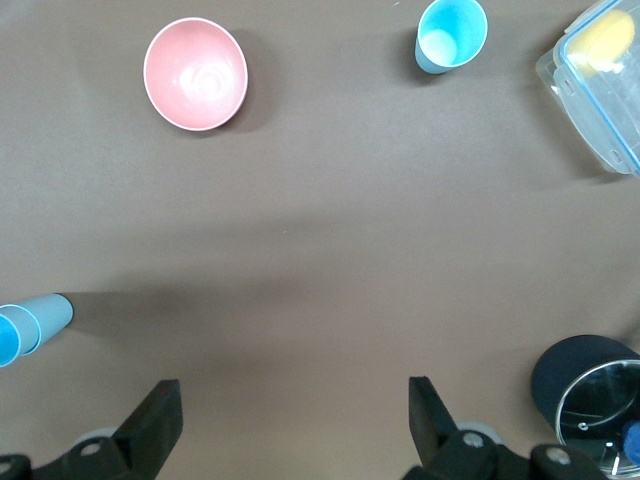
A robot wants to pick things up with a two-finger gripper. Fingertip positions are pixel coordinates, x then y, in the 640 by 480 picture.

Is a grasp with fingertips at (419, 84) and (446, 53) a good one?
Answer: Yes

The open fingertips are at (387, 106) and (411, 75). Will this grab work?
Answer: No

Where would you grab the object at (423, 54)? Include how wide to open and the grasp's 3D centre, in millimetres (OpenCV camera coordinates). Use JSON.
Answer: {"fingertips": [[416, 70], [431, 52]], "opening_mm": 28, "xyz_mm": [126, -224, 477]}

